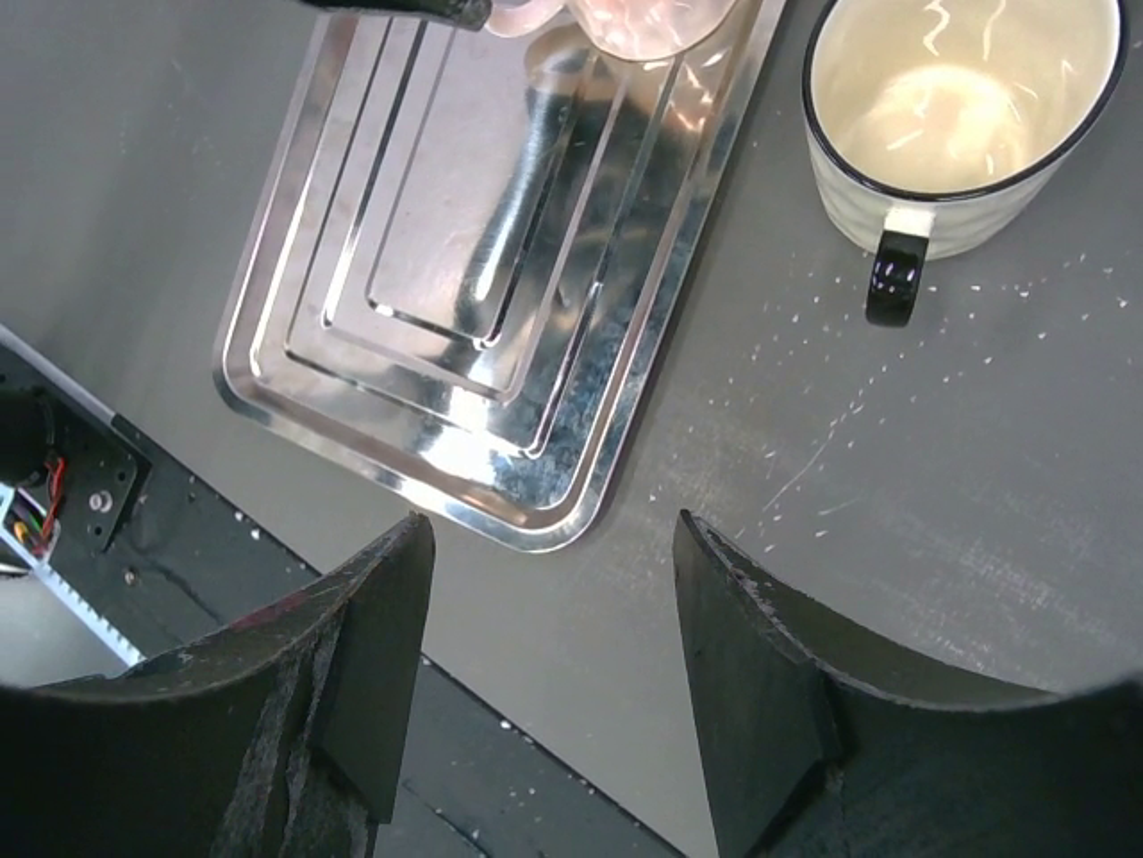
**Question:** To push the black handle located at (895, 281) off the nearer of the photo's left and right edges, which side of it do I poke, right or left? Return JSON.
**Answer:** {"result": "left"}

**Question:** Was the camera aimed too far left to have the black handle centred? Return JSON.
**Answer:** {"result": "yes"}

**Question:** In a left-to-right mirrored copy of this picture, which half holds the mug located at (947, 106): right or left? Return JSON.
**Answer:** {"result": "left"}

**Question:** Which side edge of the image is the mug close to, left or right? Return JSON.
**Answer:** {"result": "right"}

